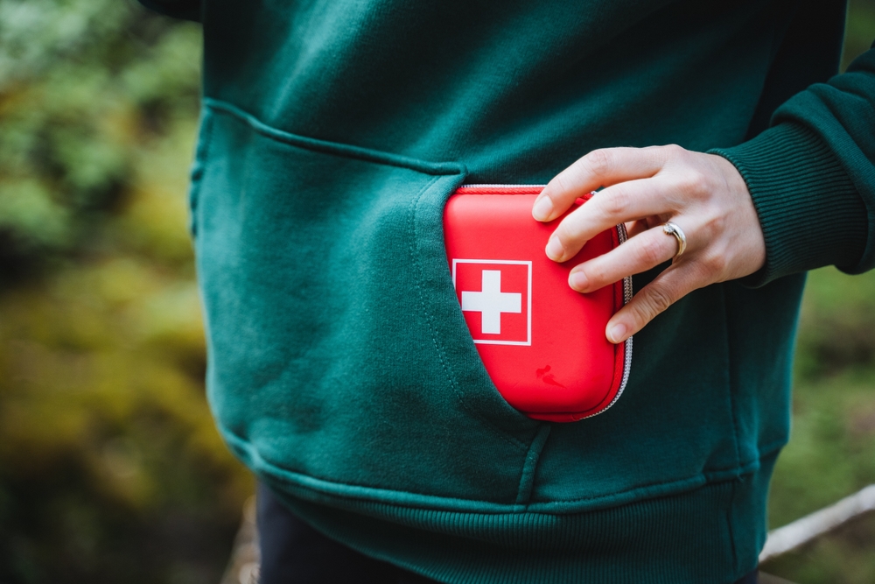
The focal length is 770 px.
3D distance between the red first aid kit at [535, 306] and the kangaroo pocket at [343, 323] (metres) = 0.108
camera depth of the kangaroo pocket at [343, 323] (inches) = 16.5
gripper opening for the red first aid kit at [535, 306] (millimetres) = 89
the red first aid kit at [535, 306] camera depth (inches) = 14.9
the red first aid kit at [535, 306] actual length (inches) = 5.0
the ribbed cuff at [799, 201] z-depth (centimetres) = 36.9
